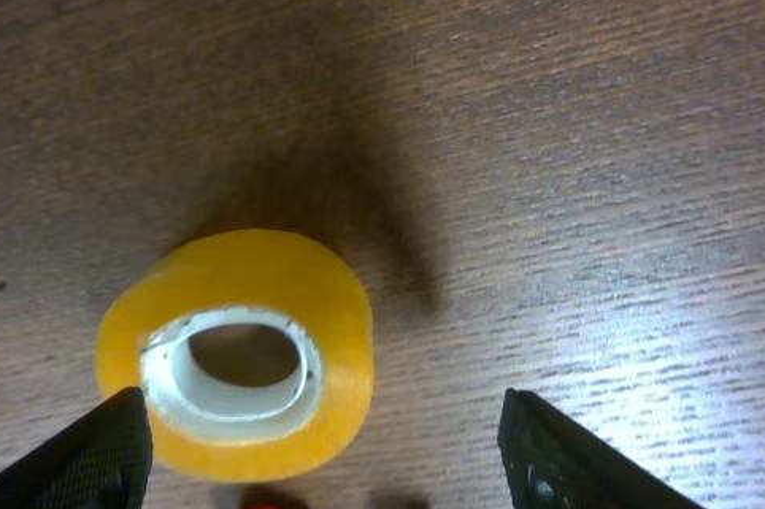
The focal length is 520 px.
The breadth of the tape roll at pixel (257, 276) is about 0.057 m.
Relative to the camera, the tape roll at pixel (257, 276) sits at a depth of 0.099 m.
